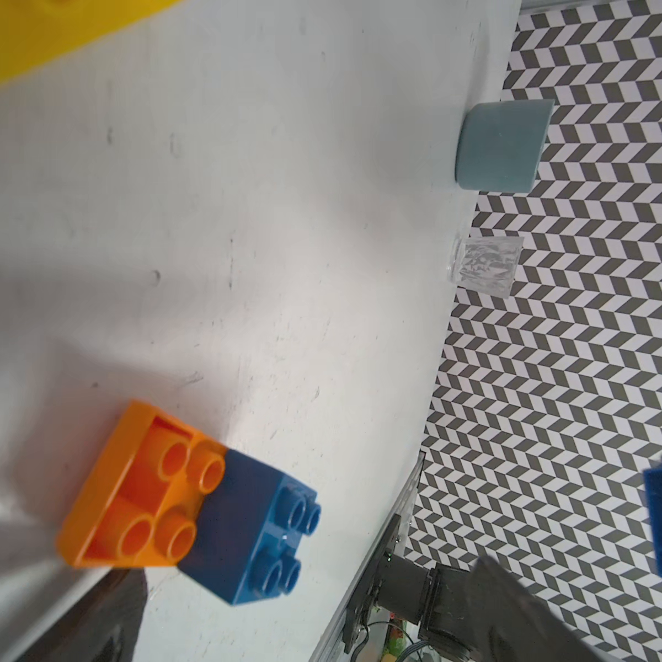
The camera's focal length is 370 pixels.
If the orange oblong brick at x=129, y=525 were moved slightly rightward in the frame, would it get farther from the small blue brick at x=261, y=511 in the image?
No.
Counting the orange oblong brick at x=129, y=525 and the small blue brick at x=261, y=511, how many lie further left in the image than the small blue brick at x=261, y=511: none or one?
One.
